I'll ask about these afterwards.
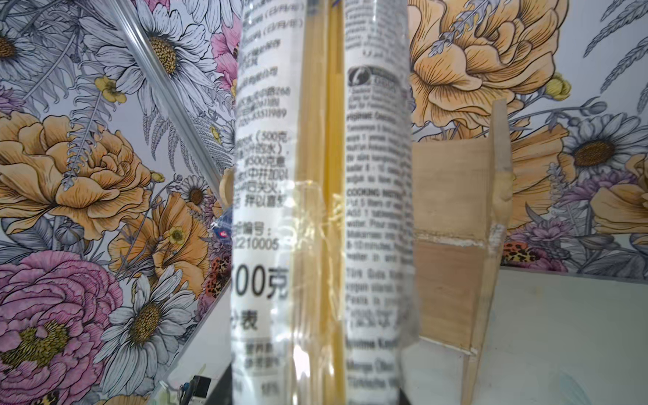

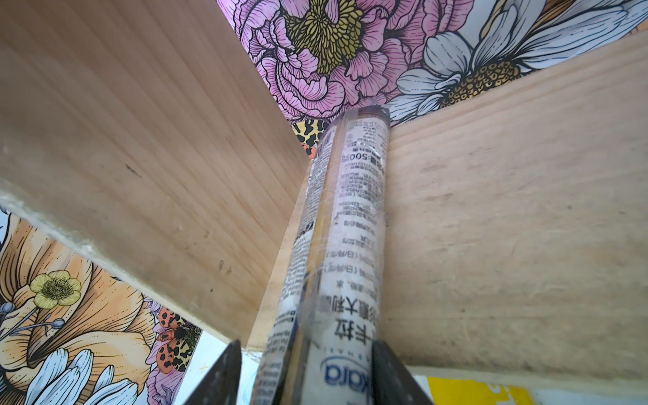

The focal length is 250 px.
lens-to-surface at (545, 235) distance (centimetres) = 12.3
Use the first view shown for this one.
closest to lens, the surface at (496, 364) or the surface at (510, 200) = surface at (510, 200)
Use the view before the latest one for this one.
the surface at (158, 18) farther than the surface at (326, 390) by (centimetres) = 57.9
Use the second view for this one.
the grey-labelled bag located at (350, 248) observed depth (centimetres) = 12.6
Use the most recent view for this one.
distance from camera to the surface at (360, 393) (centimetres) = 8.3
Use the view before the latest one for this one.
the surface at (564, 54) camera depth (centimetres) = 44.4
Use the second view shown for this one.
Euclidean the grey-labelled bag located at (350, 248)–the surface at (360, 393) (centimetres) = 5.8
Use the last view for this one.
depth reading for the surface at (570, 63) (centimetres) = 19.4
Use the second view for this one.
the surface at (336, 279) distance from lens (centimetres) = 11.3
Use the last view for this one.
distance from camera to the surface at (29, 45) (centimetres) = 9.7
